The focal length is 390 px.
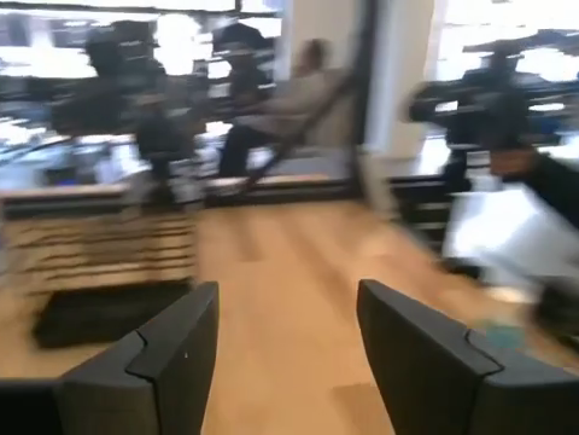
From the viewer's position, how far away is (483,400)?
0.060 metres

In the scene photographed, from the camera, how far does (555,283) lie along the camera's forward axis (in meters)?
0.386

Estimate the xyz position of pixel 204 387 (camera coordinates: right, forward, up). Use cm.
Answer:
(-1.9, 8.6, -3.8)

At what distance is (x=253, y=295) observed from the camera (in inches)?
16.96

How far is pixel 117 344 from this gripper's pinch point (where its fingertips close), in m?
0.054

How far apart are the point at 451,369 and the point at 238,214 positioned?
0.604 meters

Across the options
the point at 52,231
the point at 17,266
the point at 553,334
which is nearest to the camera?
the point at 553,334

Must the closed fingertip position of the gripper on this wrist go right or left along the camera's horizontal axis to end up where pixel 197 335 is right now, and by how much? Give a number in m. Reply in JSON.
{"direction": "left", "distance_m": 0.020}

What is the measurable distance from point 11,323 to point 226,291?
0.706 feet

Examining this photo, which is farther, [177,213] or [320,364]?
[177,213]

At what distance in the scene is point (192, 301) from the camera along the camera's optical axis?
0.290 ft

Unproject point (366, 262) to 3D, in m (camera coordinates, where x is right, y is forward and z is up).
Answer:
(0.098, 0.517, -0.059)

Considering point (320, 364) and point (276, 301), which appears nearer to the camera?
point (320, 364)

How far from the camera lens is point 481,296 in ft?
1.478

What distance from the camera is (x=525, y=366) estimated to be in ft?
0.211

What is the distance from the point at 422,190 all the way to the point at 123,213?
1.850 feet

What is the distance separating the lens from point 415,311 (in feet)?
0.285

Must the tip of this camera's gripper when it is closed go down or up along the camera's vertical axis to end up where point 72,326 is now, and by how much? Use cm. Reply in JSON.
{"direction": "down", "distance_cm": 8.0}

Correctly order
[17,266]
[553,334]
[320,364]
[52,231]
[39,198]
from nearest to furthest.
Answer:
[320,364] → [553,334] → [17,266] → [52,231] → [39,198]

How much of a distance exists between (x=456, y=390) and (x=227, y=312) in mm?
352

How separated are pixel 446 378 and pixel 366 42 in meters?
0.679

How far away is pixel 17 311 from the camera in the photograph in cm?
37.5

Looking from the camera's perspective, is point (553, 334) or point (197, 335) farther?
point (553, 334)

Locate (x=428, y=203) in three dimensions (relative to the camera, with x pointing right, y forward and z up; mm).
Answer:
(275, 801, 27)

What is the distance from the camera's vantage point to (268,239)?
56.9 cm

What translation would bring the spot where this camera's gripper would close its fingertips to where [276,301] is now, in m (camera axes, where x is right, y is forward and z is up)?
(-0.015, 0.311, -0.070)

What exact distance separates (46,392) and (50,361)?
0.351 metres
